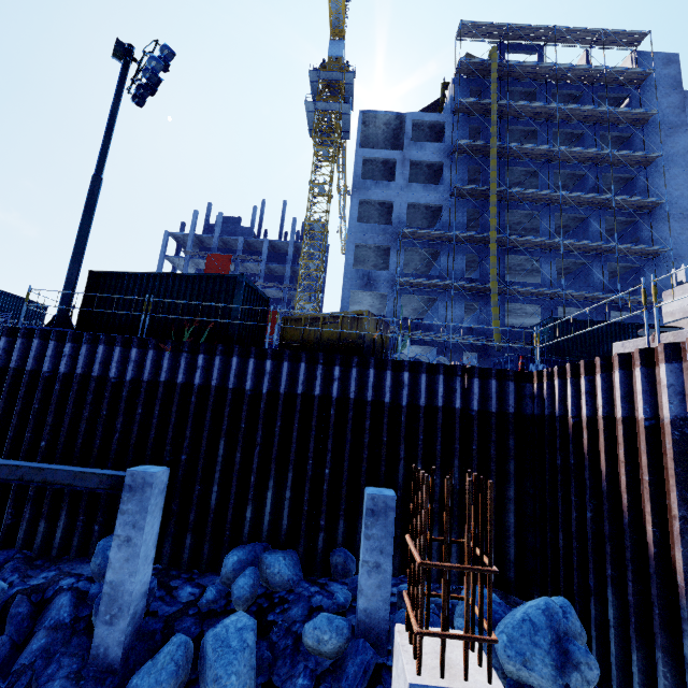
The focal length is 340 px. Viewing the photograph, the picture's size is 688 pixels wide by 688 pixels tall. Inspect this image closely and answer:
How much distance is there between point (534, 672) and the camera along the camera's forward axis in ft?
17.4

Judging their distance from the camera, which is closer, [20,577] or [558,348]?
[20,577]

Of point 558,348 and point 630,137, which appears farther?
point 630,137

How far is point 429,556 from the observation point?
270 cm

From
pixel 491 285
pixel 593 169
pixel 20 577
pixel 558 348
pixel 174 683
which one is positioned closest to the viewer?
pixel 174 683

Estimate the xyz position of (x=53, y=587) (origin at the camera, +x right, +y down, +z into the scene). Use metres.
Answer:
(-6.67, 5.59, 7.89)

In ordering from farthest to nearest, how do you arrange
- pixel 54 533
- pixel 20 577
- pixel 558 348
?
pixel 558 348, pixel 54 533, pixel 20 577

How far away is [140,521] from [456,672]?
694 cm

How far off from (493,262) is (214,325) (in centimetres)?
2067

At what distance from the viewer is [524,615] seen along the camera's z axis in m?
5.90

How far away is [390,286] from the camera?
88.8 ft

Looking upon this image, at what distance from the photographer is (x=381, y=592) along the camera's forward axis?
6.66 metres

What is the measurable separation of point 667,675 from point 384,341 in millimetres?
9199

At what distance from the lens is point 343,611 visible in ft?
24.2

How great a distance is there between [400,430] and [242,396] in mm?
4613

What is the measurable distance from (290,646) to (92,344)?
9460 millimetres

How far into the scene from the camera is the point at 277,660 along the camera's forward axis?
660 cm

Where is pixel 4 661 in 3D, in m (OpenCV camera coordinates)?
(-6.78, 6.35, 6.88)

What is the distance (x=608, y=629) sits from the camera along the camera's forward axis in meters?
6.58

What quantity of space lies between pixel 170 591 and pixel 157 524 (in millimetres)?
2106

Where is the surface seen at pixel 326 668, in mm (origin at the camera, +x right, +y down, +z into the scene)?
(-327, 5970, 6336)

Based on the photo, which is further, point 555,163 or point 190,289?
point 555,163

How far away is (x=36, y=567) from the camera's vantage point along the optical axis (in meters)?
8.77
